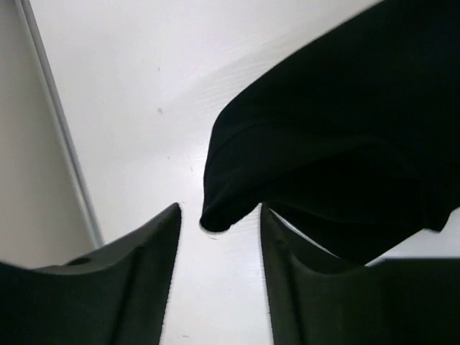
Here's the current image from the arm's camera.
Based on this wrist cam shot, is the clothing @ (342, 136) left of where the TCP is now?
No
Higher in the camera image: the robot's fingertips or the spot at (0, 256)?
The robot's fingertips
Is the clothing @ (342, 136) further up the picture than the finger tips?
Yes
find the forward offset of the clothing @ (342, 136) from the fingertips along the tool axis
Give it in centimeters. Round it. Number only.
11
